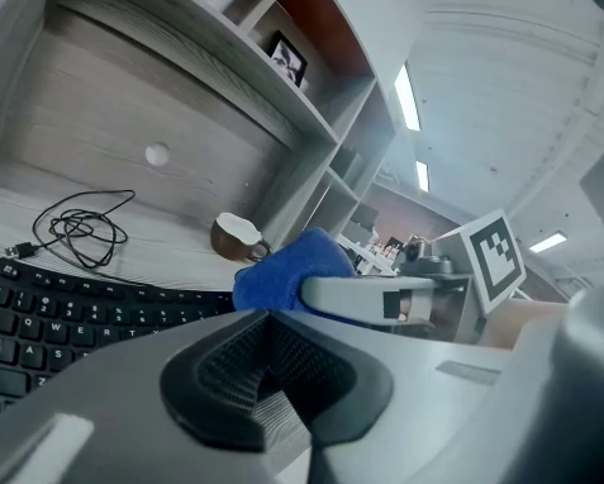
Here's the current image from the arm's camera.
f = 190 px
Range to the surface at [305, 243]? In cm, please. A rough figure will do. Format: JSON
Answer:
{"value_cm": 18}
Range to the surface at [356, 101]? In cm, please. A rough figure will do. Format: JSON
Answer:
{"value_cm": 41}
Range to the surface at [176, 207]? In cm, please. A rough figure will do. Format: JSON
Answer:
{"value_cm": 37}
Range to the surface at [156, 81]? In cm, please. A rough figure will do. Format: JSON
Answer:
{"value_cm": 20}
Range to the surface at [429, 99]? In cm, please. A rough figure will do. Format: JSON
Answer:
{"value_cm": 192}
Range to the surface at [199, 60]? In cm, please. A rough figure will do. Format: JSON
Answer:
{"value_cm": 22}
